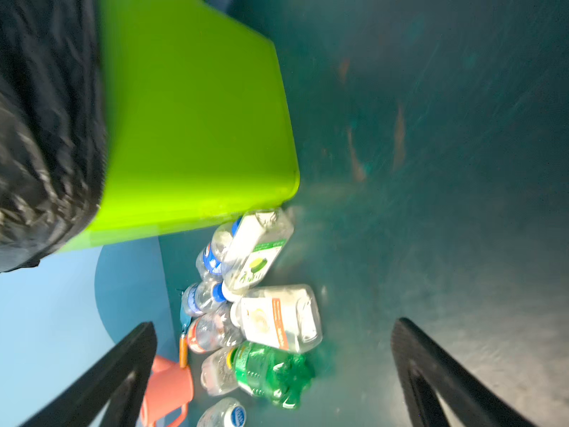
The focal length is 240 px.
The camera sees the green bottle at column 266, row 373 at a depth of 11.9 inches.
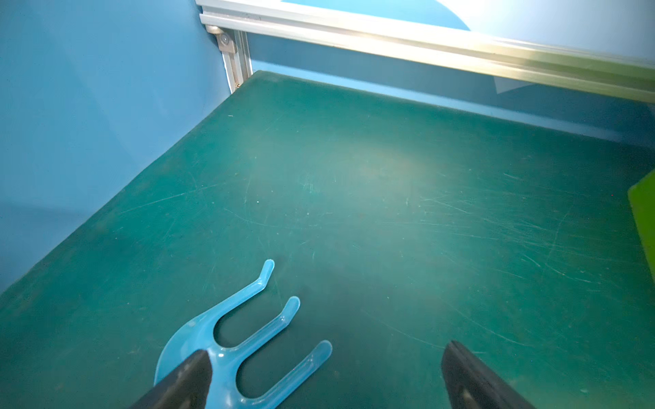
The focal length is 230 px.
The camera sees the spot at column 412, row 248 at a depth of 7.7 inches.
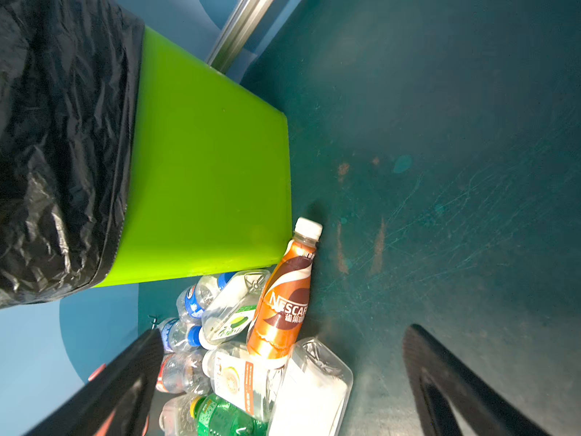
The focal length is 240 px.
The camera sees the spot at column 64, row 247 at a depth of 6.4 inches.
